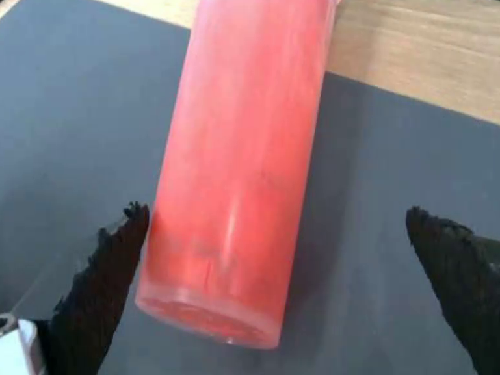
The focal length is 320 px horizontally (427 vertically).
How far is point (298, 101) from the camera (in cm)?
12.9
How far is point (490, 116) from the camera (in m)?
0.156
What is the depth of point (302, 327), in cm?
13.3
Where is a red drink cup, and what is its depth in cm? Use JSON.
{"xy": [213, 181], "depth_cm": 11.5}
